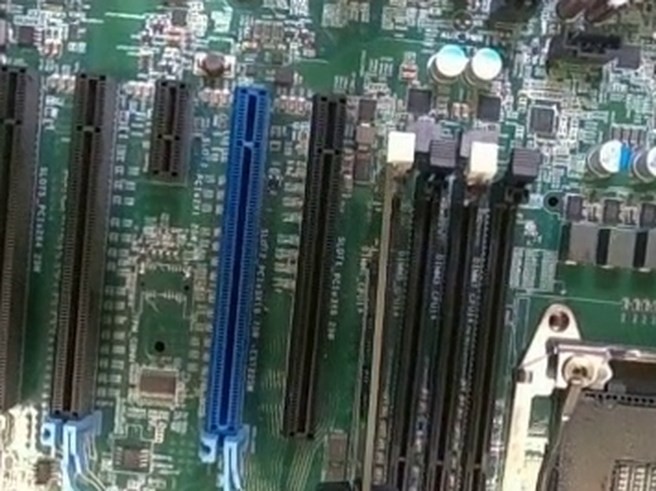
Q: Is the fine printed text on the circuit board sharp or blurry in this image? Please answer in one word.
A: Blurry
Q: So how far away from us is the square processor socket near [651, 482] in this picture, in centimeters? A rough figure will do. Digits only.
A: 20
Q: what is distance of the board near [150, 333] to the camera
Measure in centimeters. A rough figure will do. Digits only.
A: 19
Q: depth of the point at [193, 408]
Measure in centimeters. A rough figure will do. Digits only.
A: 19
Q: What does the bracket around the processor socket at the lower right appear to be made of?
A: Silver-coloured metal
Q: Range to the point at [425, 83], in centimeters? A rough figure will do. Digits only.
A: 20
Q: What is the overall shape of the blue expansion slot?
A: Long, narrow and straight
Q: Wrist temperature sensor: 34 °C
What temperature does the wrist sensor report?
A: The wrist sensor reports a temperature of 34 °C.
